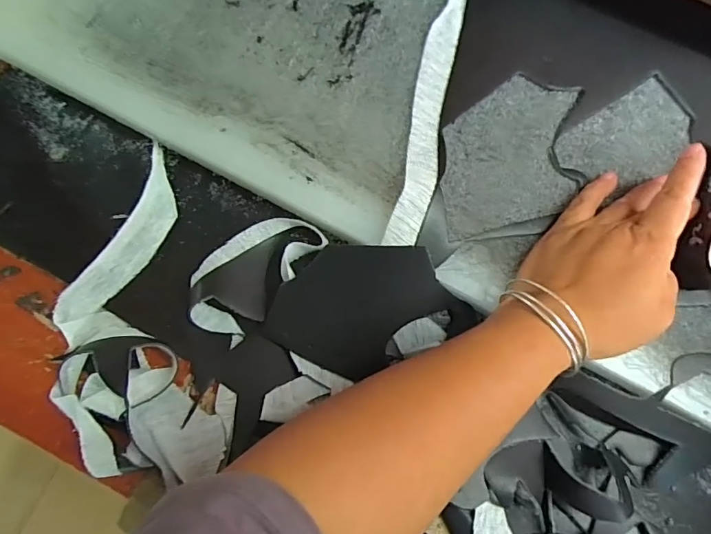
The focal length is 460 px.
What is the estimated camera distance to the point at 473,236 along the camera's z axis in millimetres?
337

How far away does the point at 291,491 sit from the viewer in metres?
0.206

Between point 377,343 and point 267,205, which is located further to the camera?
point 267,205

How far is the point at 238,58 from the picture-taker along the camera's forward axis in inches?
14.08

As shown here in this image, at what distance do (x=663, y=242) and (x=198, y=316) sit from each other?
31.3 cm

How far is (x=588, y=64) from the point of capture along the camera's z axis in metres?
0.360

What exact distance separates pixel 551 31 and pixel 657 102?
9.6 centimetres

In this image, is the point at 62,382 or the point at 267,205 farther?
the point at 267,205

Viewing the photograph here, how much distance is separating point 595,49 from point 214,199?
1.066 ft

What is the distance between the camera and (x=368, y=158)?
1.144ft

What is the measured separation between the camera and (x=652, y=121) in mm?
346

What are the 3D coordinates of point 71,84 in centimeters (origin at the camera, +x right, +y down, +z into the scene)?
(-22.2, -14.3, 36.2)

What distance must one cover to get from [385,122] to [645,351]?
9.80 inches

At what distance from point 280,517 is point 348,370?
0.144m

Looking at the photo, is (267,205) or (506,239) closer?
(506,239)

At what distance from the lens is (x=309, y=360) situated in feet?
1.120

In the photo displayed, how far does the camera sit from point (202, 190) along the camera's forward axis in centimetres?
38.2

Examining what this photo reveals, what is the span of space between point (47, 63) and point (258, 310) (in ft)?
0.828

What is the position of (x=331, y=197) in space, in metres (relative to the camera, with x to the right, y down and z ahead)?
(-0.018, -0.052, 0.344)

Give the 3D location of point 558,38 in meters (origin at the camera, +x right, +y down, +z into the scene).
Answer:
(0.159, -0.179, 0.362)

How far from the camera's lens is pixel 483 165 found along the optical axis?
0.345 meters
